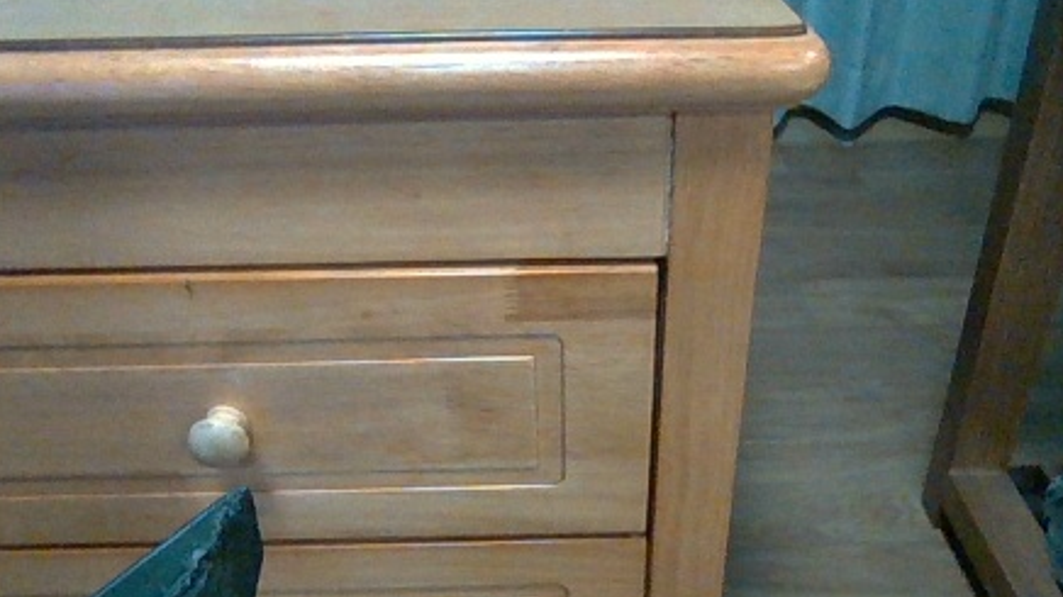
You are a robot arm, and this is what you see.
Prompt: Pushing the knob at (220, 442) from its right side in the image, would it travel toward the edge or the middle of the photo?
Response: the edge

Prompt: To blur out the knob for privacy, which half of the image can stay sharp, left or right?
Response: right

